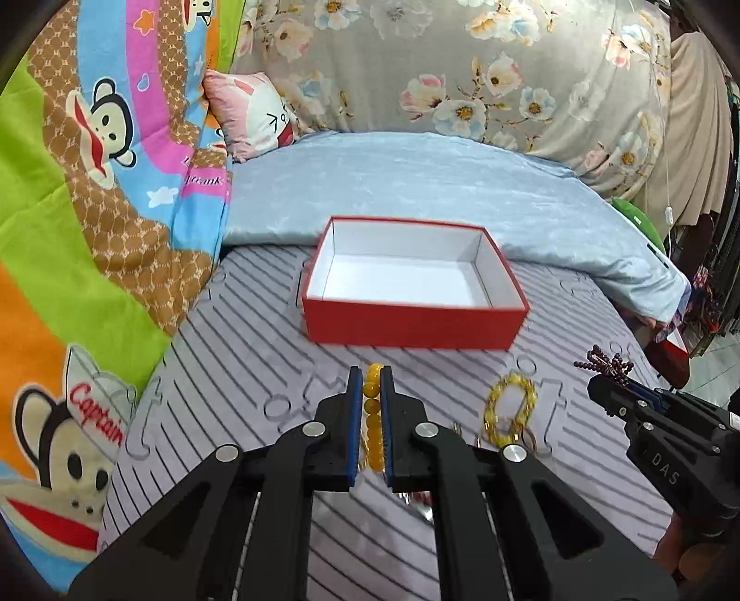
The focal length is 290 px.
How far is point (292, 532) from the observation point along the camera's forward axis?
4.0cm

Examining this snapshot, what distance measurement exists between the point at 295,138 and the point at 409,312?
102.0 centimetres

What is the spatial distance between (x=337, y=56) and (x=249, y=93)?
0.365m

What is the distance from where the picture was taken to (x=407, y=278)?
1.280 feet

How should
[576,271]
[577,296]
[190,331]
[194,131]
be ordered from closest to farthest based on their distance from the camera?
1. [190,331]
2. [577,296]
3. [576,271]
4. [194,131]

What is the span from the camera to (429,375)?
10.71 inches

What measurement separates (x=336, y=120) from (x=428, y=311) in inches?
40.74

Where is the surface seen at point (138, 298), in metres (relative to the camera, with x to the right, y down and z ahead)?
(-0.311, -0.003, 0.289)

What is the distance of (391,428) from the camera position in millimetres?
80

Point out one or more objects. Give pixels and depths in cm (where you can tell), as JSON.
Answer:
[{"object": "cartoon monkey blanket", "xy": [93, 208]}, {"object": "pale blue quilt", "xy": [440, 185], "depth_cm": 60.8}, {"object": "yellow bead bracelet", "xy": [509, 407]}, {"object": "open red box", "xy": [414, 324], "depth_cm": 26.9}, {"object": "bed", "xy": [259, 324], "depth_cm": 31.4}, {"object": "amber bead bracelet", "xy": [373, 416]}]

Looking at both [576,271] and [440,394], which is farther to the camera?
[576,271]

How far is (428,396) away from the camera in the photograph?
9.99 inches

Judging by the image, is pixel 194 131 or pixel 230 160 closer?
pixel 194 131

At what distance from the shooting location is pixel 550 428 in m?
0.221

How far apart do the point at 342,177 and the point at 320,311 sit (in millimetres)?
447

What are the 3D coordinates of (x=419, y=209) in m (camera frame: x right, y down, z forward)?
(0.089, -0.164, 0.492)

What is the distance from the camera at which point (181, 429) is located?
8.01 inches

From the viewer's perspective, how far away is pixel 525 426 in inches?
8.88
